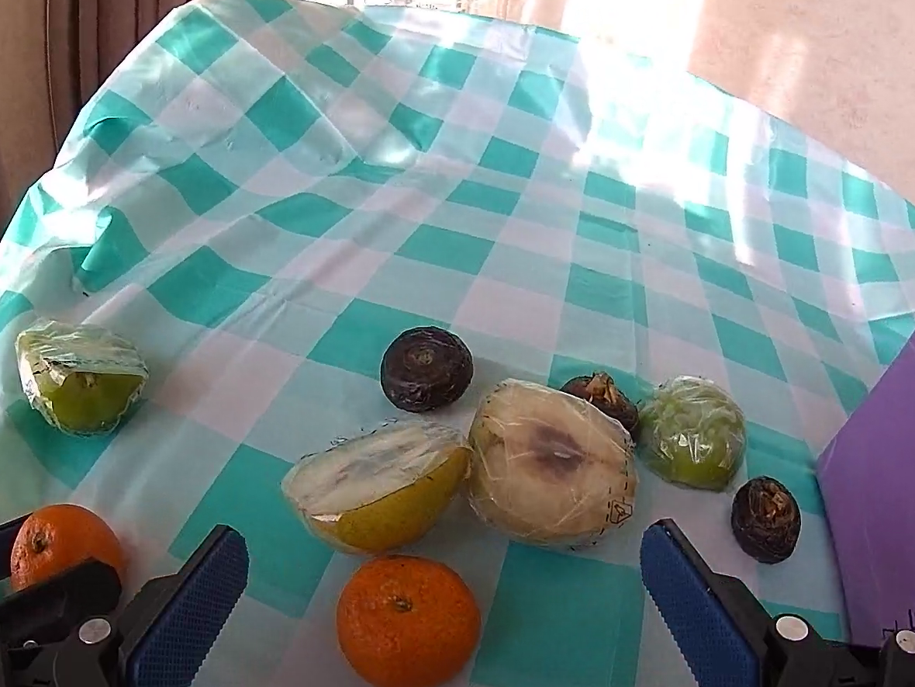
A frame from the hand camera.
Splitting the picture with one vertical line so the dark round fruit near [428, 365] and the green fruit near [691, 424] land on different sides, which side gets the green fruit near [691, 424]: right or left? Format: JSON
Answer:
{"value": "right"}
Which of the two gets the smaller horizontal pixel coordinate, the dark round fruit near [428, 365] or the green fruit near [691, 424]? Format: JSON
Answer:
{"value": "the dark round fruit"}
